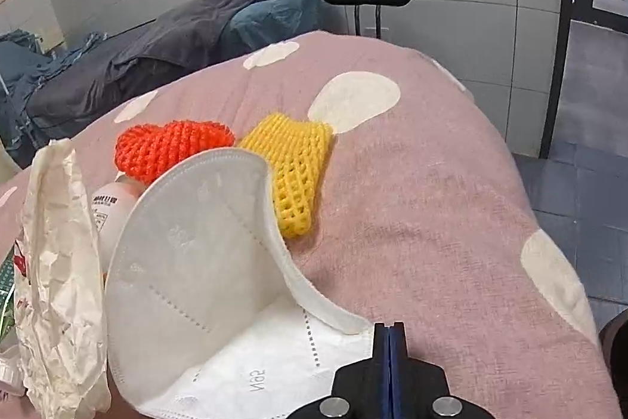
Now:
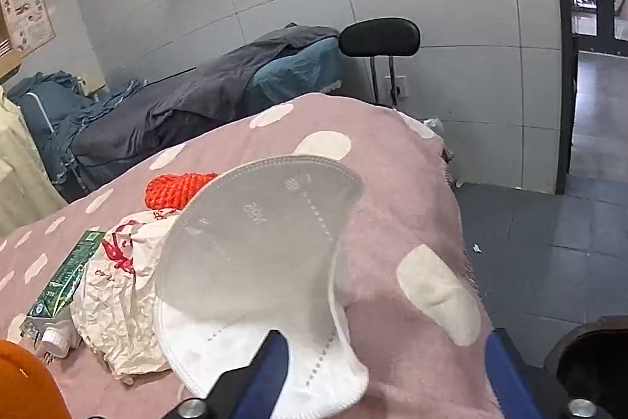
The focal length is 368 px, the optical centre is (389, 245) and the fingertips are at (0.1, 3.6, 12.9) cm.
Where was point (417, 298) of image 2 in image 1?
[557, 303]
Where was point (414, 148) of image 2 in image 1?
[468, 101]
